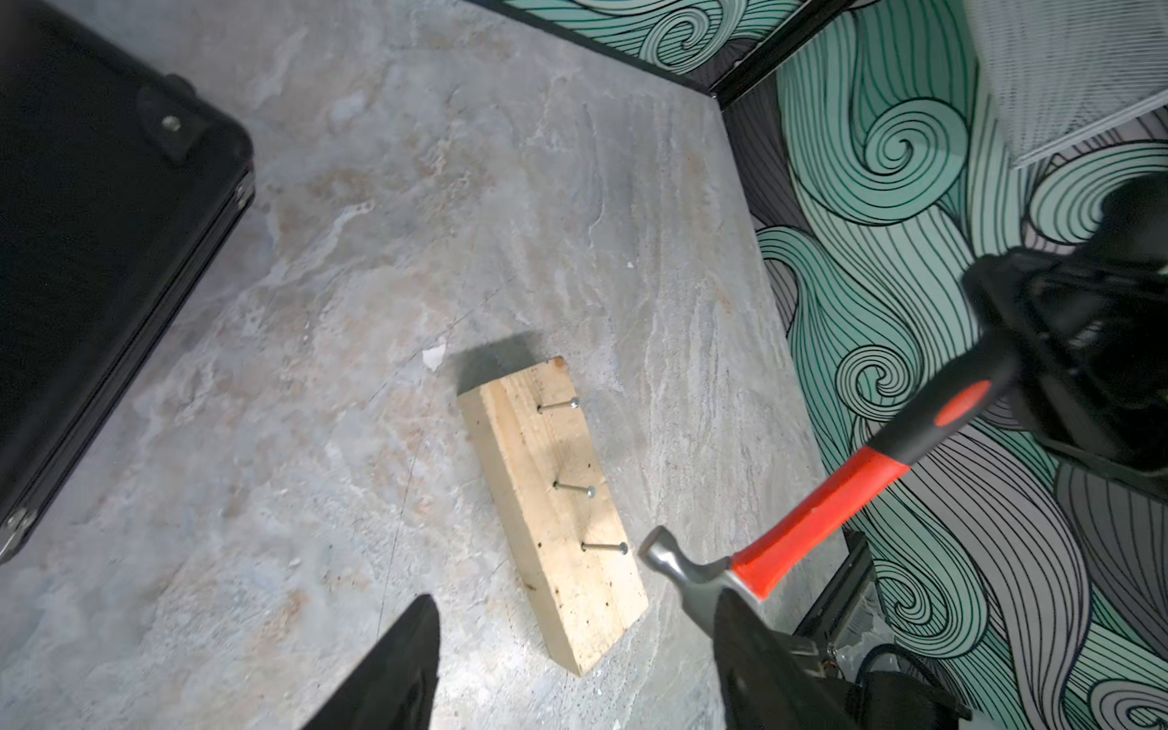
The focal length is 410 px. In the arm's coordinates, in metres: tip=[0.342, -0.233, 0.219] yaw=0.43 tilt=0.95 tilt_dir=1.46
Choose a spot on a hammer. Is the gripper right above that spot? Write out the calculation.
Hammer: at (816, 511)
Spot straight below the gripper: (381, 544)
Error right in the image: about 0.165 m
Error up in the image: about 0.018 m
Image right, in the arm's axes = (cos(yaw), sin(yaw)) = (cos(0.43), sin(0.43)) = (0.909, 0.417)
Image up, in the arm's axes = (-sin(yaw), cos(yaw)) = (-0.417, 0.909)
Move = error right * image right + error up * image up = 0.165 * (0.909, 0.417) + 0.018 * (-0.417, 0.909) = (0.142, 0.085) m
Goal = tip + move = (0.342, -0.233) + (0.142, 0.085) = (0.484, -0.148) m
Length of the move = sqrt(0.142^2 + 0.085^2) = 0.165 m
Lined up (within 0.02 m)? 0.165 >= 0.02, so no
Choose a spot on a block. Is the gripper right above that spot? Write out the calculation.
Block: at (556, 524)
Spot straight below the gripper: (381, 544)
Error right in the image: about 0.107 m
Error up in the image: about 0.010 m
Image right, in the arm's axes = (cos(yaw), sin(yaw)) = (cos(0.43), sin(0.43)) = (0.909, 0.417)
Image up, in the arm's axes = (-sin(yaw), cos(yaw)) = (-0.417, 0.909)
Move = error right * image right + error up * image up = 0.107 * (0.909, 0.417) + 0.010 * (-0.417, 0.909) = (0.093, 0.054) m
Goal = tip + move = (0.342, -0.233) + (0.093, 0.054) = (0.435, -0.179) m
Length of the move = sqrt(0.093^2 + 0.054^2) = 0.108 m
Lined up (within 0.02 m)? 0.108 >= 0.02, so no
